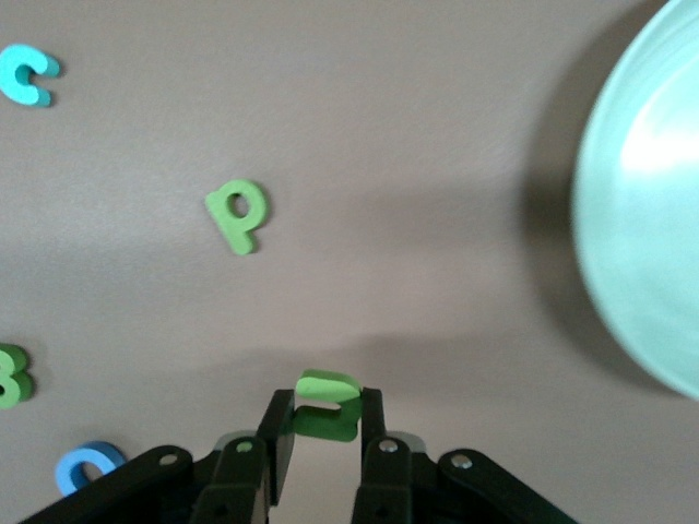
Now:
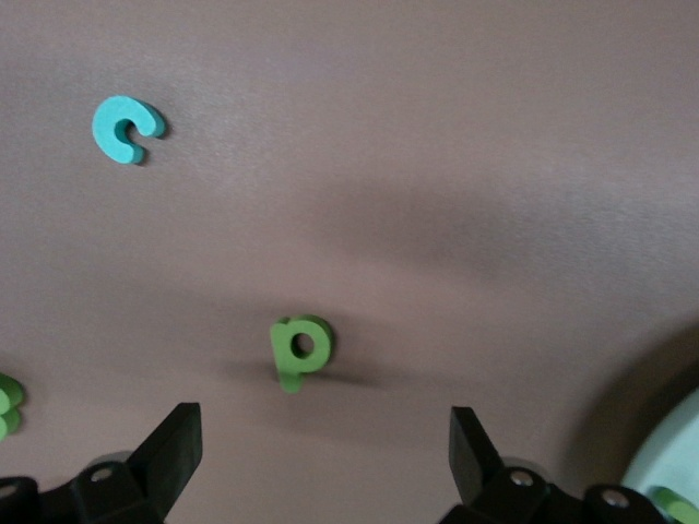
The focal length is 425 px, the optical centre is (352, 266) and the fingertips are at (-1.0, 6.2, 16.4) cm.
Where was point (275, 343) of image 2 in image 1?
[214, 211]
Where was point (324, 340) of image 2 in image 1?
[257, 194]
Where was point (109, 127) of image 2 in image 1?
[9, 71]
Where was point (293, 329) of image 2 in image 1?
[225, 191]
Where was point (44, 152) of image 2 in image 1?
out of view
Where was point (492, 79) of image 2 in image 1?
out of view
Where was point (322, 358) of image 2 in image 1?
[260, 211]
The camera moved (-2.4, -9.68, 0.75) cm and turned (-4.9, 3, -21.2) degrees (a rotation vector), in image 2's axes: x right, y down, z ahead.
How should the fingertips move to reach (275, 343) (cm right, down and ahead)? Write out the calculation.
Same point in image 1: (214, 211)
Lens distortion: small
With the camera's turn undone = (214, 211) rotated by (4.9, -3, 21.2) degrees = (224, 121)
Disparity in y = 121 − 343 = -222 px
Pixels from centre = 121 − 266 = -145 px
Depth = (focal length × move down − pixels from centre × move ahead) / disparity = (425 × (-9.68) − (-145) × 0.75) / (-222) = (-4114 − (-108.75)) / (-222) = -4005.25 / (-222) = 18.0 cm
Right of the camera = (x − centre x) × depth / focal length = (275 − 352) × 18.0 / 425 = -3.3 cm
Down from the camera = (y − centre y) × depth / focal length = (343 − 266) × 18.0 / 425 = 3.3 cm
From the fingertips = (right, down, depth) − fingertips = (-3.3, 3.3, 18.0) − (-1.0, 6.2, 16.4) = (-2.3, -2.9, 1.6) cm
Would closing now pinch that exact spot? no
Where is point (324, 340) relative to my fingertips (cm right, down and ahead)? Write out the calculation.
Same point in image 1: (257, 194)
Lens distortion: small
With the camera's turn undone = (257, 194) rotated by (4.9, -3, 21.2) degrees = (272, 121)
Disparity in y = 121 − 340 = -219 px
Pixels from centre = 121 − 266 = -145 px
Depth = (focal length × move down − pixels from centre × move ahead) / disparity = (425 × (-9.68) − (-145) × 0.75) / (-219) = (-4114 − (-108.75)) / (-219) = -4005.25 / (-219) = 18.3 cm
Right of the camera = (x − centre x) × depth / focal length = (324 − 352) × 18.3 / 425 = -1.2 cm
Down from the camera = (y − centre y) × depth / focal length = (340 − 266) × 18.3 / 425 = 3.2 cm
From the fingertips = (right, down, depth) − fingertips = (-1.2, 3.2, 18.3) − (-1.0, 6.2, 16.4) = (-0.2, -3.0, 1.9) cm
Would closing now pinch that exact spot? no
